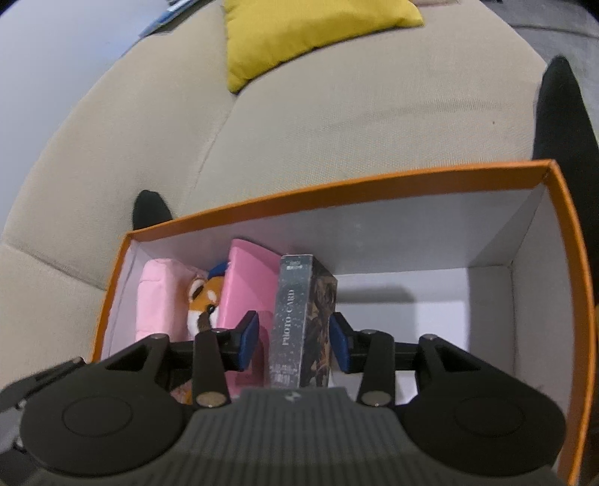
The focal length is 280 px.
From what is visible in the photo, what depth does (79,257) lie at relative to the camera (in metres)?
0.331

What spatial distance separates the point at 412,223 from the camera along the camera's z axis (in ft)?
0.445

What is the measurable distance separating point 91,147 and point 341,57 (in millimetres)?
453

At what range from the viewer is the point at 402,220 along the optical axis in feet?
0.441

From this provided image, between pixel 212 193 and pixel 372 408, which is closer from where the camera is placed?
pixel 372 408

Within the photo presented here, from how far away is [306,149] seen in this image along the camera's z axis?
32.9 centimetres

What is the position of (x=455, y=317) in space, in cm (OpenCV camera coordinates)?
(11.3, 4.6, 16.9)

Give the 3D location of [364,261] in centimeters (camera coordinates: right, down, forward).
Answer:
(4.9, 0.6, 19.0)

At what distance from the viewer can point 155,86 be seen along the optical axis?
1.445ft

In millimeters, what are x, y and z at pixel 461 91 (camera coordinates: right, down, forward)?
(198, -191, 248)

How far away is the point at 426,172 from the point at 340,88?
32.3 cm

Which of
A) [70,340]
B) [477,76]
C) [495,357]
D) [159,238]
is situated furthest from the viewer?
[70,340]

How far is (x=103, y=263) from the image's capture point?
355mm

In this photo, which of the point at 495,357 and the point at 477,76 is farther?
the point at 477,76

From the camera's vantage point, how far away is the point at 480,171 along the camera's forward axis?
9.1 cm

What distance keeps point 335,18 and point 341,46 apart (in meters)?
0.058

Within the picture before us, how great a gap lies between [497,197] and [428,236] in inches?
1.96

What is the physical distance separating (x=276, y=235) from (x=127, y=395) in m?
0.131

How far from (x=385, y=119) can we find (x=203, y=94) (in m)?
0.418

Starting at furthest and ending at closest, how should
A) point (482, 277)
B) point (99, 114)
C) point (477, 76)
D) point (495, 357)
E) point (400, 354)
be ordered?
point (99, 114), point (477, 76), point (482, 277), point (495, 357), point (400, 354)

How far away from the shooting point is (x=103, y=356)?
18.0 cm

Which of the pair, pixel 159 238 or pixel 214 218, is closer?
pixel 214 218

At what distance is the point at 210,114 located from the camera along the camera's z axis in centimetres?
51.9
